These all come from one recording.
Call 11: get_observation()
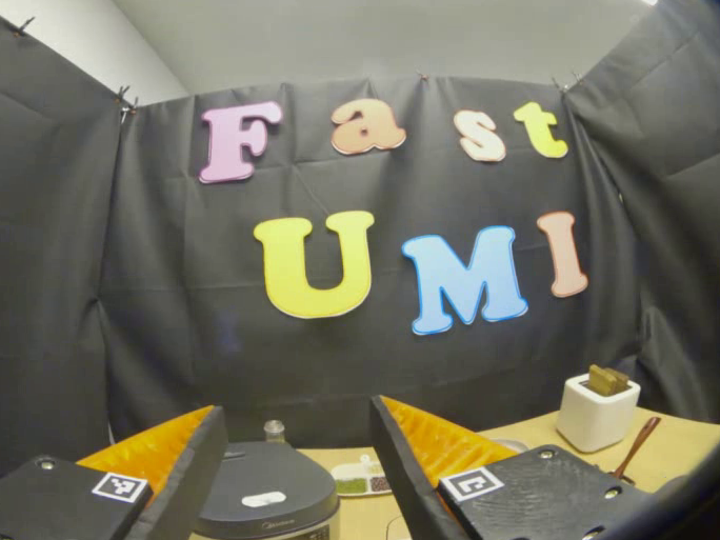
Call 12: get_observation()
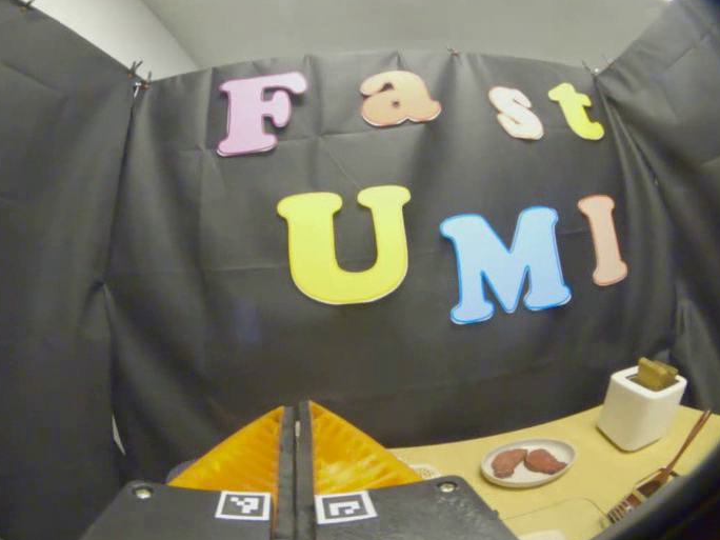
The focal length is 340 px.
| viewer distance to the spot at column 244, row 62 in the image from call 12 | 3 ft. |
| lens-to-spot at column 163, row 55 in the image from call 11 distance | 6 ft. |
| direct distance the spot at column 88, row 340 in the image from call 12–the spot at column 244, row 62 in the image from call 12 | 4 ft. |
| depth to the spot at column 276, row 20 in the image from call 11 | 6 ft. |
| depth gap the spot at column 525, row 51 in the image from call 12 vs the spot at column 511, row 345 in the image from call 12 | 4 ft. |
